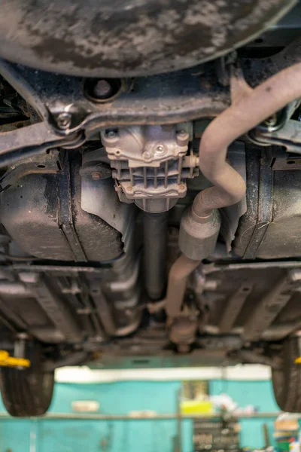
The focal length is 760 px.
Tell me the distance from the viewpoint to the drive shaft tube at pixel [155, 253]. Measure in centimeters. 264.9
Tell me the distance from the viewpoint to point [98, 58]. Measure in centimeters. 185.0
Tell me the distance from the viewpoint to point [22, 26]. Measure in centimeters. 182.2
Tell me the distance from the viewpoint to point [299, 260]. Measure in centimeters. 255.6
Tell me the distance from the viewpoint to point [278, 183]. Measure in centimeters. 228.3
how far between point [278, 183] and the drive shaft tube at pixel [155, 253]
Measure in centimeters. 56.6
